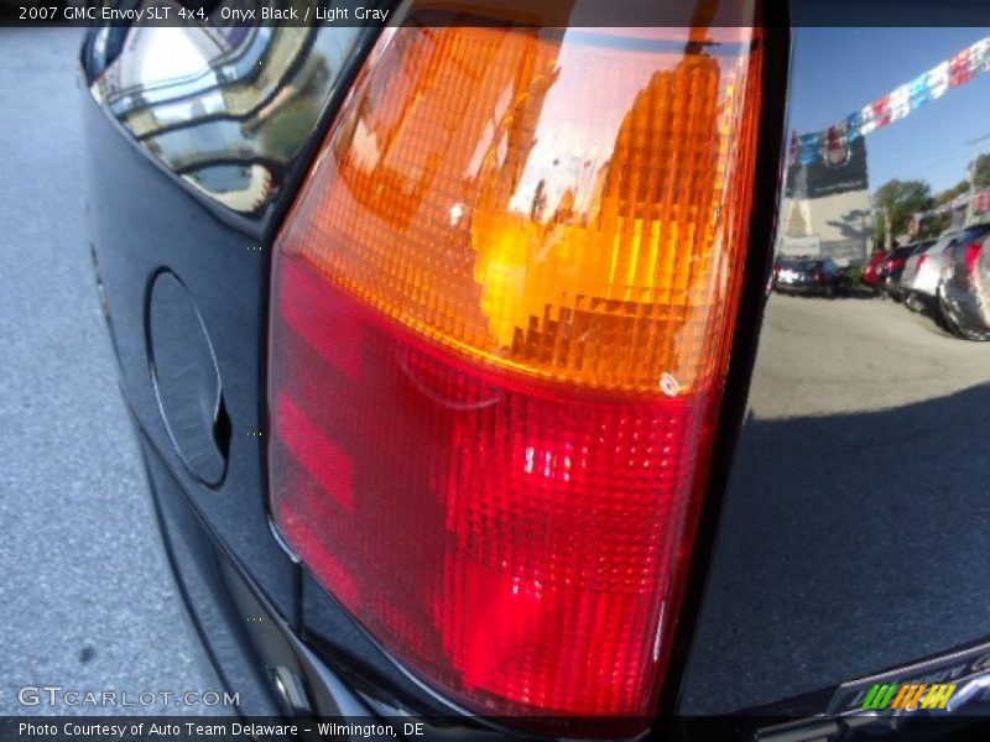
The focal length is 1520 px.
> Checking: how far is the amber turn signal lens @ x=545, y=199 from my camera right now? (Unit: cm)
69.5 centimetres
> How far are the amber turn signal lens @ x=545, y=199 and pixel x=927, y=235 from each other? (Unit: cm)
18.9 centimetres
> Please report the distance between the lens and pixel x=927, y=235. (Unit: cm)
73.1 centimetres
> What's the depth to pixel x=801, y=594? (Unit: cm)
80.9 centimetres
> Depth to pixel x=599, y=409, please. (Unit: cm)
71.5 centimetres
